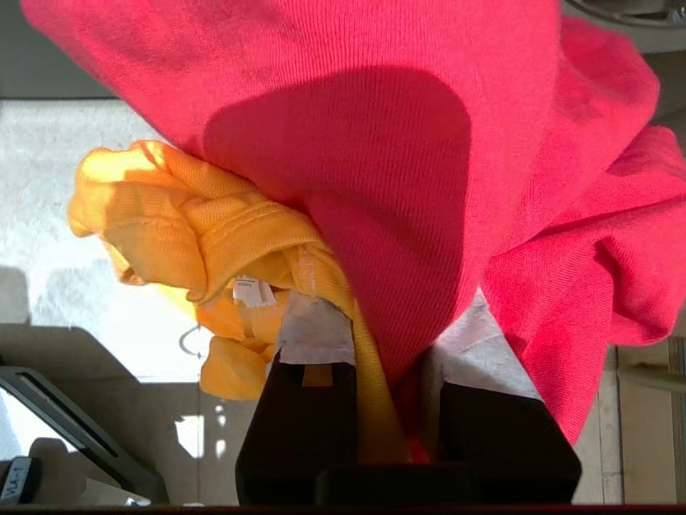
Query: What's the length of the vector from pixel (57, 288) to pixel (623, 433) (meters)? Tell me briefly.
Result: The distance from pixel (57, 288) to pixel (623, 433) is 0.982 m.
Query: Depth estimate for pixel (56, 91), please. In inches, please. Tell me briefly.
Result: Pixel (56, 91) lies at roughly 25.3 in from the camera.
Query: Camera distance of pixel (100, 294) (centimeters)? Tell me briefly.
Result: Looking through the camera, pixel (100, 294) is about 65.0 cm away.
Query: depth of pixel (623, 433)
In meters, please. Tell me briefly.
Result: Looking through the camera, pixel (623, 433) is about 0.843 m away.
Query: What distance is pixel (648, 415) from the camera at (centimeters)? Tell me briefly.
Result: Pixel (648, 415) sits 79.9 cm from the camera.
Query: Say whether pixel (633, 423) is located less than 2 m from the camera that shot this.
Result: Yes.
